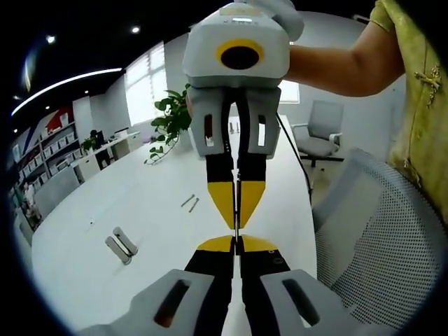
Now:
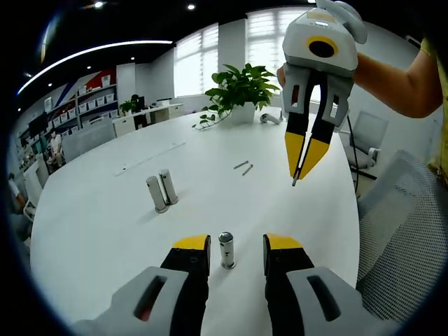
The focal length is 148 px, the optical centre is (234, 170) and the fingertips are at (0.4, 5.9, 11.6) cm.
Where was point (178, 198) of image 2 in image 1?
[137, 248]
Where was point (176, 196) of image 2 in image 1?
[135, 246]
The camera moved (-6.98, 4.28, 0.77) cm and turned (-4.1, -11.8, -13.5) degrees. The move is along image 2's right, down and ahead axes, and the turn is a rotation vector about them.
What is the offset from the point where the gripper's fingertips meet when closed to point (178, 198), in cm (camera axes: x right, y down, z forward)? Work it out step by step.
Match in image 1: (137, 248)
Lens distortion: too large to triangulate
Depth ≈ 26.3 cm
Right of the camera ≈ -10.7 cm
Down from the camera ≈ 5.3 cm
From the fingertips = (right, down, depth) - fingertips = (-10.7, 5.3, 26.3) - (0.4, 5.9, 11.6) = (-11.1, -0.6, 14.7) cm
Between the fingers? no
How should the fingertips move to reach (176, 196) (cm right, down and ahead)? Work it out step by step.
Match in image 1: (135, 246)
Lens distortion: too large to triangulate
Depth ≈ 25.5 cm
Right of the camera ≈ -10.8 cm
Down from the camera ≈ 4.8 cm
From the fingertips = (right, down, depth) - fingertips = (-10.8, 4.8, 25.5) - (0.4, 5.9, 11.6) = (-11.2, -1.1, 13.9) cm
Between the fingers? no
